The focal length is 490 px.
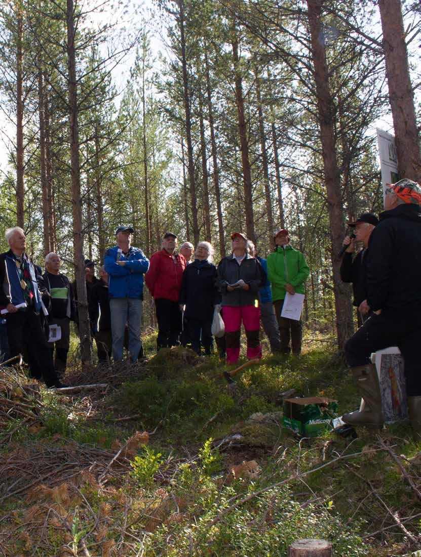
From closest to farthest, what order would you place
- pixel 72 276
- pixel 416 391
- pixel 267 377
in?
pixel 416 391, pixel 267 377, pixel 72 276

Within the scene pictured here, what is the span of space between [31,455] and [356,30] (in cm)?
610

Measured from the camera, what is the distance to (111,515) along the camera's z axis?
3.13m

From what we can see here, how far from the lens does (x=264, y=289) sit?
838 centimetres

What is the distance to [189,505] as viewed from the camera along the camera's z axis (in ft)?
10.6

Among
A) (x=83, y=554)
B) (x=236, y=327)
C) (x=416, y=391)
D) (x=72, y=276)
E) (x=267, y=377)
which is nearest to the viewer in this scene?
(x=83, y=554)

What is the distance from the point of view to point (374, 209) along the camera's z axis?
7980 mm

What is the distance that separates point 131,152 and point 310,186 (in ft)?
43.4

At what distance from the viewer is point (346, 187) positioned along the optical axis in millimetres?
7547

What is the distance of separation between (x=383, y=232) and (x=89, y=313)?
6.15 meters

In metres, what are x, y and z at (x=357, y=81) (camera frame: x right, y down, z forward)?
(2.30, -3.08, 7.69)

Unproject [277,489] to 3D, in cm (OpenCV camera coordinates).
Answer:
(42, 134, 312)

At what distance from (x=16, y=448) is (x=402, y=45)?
19.6ft

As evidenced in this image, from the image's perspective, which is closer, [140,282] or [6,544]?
[6,544]

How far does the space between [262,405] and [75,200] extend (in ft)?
16.6

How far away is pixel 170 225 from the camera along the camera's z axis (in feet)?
79.5

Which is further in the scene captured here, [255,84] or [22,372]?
[255,84]

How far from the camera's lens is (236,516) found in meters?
2.86

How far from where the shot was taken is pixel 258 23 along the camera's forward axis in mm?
7570

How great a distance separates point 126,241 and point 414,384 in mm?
5183

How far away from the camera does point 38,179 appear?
14828mm

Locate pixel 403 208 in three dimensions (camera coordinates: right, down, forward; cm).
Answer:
(166, -61, 423)
